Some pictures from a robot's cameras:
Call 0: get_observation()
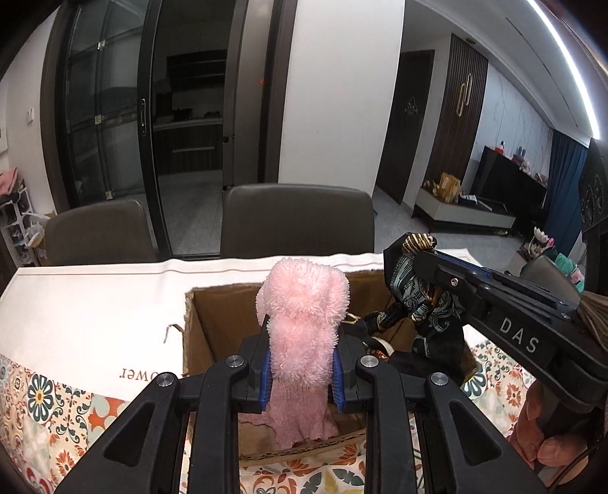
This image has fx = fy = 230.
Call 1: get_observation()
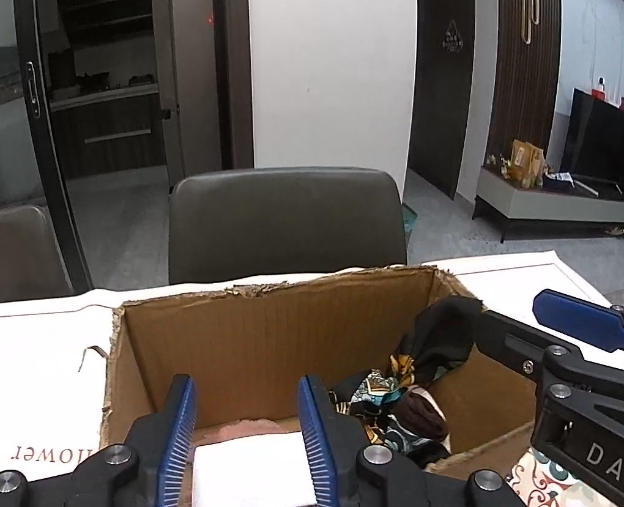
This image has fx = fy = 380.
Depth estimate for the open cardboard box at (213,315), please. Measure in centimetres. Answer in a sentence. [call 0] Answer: I'd estimate 21.3 cm.
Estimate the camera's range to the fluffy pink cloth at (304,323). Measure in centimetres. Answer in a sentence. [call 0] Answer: I'd estimate 8.5 cm.
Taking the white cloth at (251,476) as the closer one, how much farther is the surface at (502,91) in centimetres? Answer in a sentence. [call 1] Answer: I'd say 194.9 cm.
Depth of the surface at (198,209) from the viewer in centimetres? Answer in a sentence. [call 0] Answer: The surface at (198,209) sits about 211.0 cm away.
